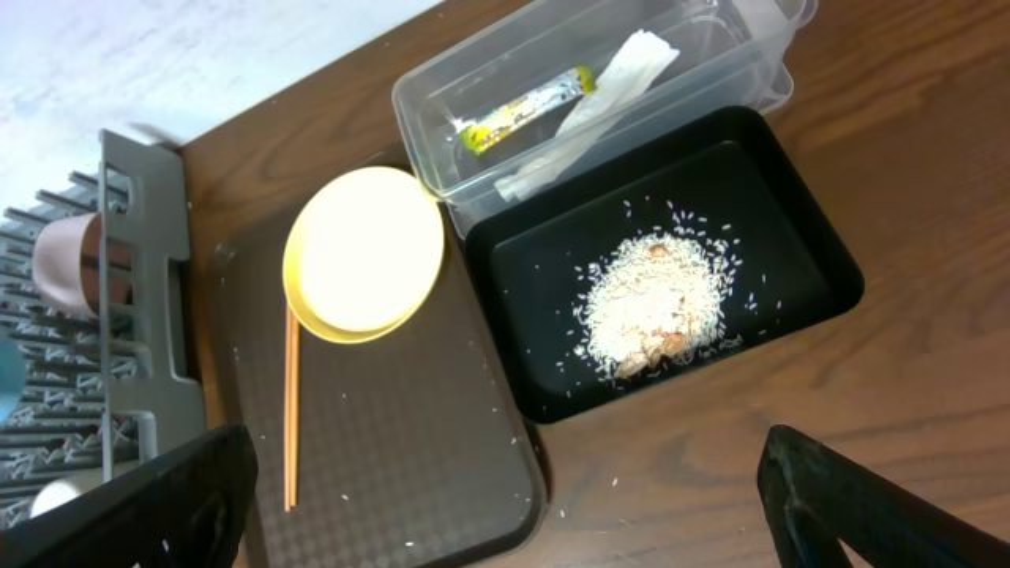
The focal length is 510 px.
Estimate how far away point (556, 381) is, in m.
0.443
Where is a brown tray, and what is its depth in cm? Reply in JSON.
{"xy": [422, 494], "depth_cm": 45.4}
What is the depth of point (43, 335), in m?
0.550
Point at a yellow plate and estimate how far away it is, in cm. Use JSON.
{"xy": [366, 239], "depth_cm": 54.0}
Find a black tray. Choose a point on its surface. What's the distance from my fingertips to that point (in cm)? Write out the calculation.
Where the fingertips would meet: pixel (498, 469), depth ≈ 9.5 cm
Black tray: pixel (714, 168), depth ≈ 44.5 cm
Ahead = object depth - fingertip depth = 44.5 - 9.5 = 35.0 cm
Right of the fingertips ≈ 18.7 cm
Down from the fingertips ≈ -13.4 cm
Distance = √(ahead² + right² + down²) = √(35.0² + 18.7² + (-13.4)²) = 41.9 cm
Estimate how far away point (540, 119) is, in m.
0.492
